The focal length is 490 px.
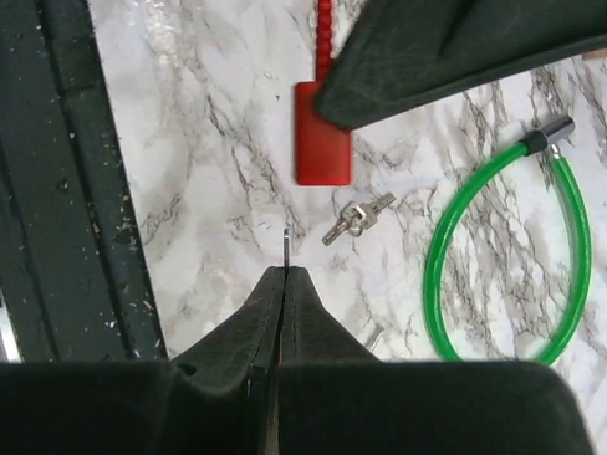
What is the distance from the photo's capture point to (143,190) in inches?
13.14

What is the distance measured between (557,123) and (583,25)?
37.6 cm

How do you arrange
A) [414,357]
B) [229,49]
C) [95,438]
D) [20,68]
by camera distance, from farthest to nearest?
[414,357] → [229,49] → [20,68] → [95,438]

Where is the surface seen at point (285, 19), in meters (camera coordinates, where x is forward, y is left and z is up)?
(0.368, 0.014, 0.159)

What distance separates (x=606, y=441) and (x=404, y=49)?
55.3 centimetres

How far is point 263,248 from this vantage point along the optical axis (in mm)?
366

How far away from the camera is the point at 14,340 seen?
1.003ft

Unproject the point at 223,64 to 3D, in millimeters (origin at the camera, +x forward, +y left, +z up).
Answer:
(351, 58, 119)

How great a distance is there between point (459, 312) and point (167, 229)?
0.861 ft

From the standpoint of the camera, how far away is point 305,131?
14.0 centimetres

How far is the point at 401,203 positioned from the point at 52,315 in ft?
0.893

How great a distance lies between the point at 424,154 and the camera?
16.44 inches

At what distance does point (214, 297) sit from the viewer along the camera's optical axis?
1.160ft

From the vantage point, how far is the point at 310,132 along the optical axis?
0.140m

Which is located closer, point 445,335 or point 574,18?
point 574,18

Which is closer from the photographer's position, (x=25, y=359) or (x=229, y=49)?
(x=25, y=359)

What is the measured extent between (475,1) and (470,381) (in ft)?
0.367

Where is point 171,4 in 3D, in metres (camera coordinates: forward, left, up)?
(0.337, 0.093, 0.156)

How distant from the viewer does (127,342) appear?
1.101 feet

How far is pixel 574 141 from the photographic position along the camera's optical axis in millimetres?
484

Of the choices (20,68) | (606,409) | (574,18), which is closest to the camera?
(574,18)

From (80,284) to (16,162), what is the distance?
87 mm

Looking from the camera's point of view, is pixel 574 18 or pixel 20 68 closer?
pixel 574 18
